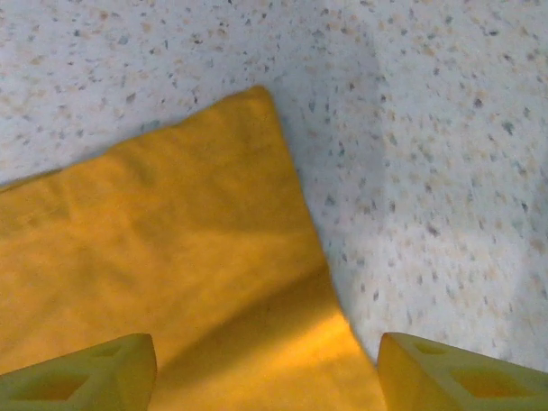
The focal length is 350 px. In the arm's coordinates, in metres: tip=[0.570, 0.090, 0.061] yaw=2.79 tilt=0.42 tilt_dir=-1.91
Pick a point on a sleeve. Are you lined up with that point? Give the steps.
Sleeve: at (151, 226)
Going straight down, the gripper lands at: (266, 306)
Error right in the image ≈ -0.043 m
Error up in the image ≈ 0.031 m
Image right, in the arm's axes = (cos(yaw), sin(yaw)) = (cos(2.79), sin(2.79)) = (-0.939, 0.344)
Image up, in the arm's axes = (-sin(yaw), cos(yaw)) = (-0.344, -0.939)
Move = error right * image right + error up * image up = -0.043 * (-0.939, 0.344) + 0.031 * (-0.344, -0.939) = (0.030, -0.044) m
Goal = tip + move = (0.570, 0.090) + (0.030, -0.044) = (0.600, 0.046) m
Length of the move = sqrt(0.030^2 + (-0.044)^2) = 0.053 m
Lined up (within 0.02 m)? 0.053 >= 0.02, so no
